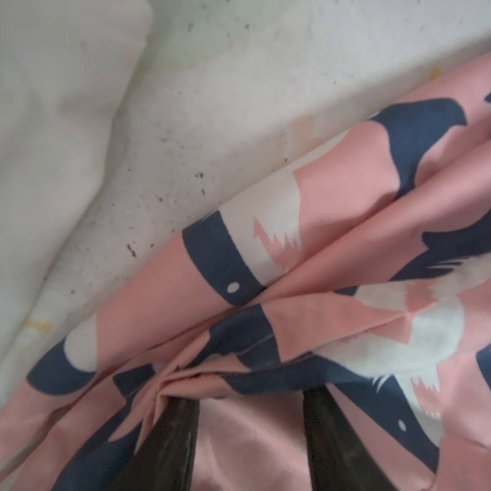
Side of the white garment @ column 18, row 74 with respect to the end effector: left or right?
Going by the photo, left.
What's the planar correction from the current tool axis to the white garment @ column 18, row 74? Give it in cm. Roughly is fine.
You'd move 6cm to the left and 9cm up.
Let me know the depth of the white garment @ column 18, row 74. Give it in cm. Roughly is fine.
Maybe 8cm.
